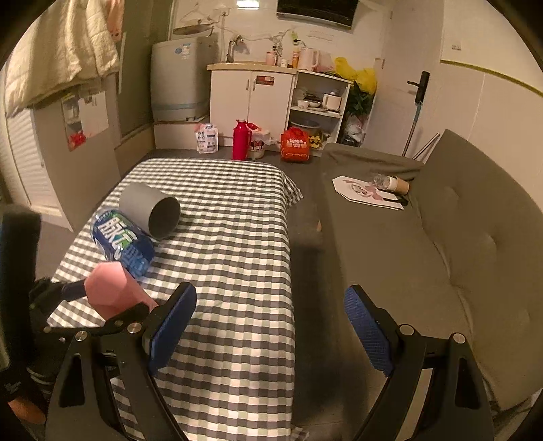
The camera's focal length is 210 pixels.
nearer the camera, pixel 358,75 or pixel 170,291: pixel 170,291
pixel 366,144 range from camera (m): 1.87
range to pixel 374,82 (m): 1.46
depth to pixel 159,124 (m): 1.61
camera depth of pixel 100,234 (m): 0.22
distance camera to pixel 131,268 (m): 0.23
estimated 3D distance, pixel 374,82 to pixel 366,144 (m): 0.66
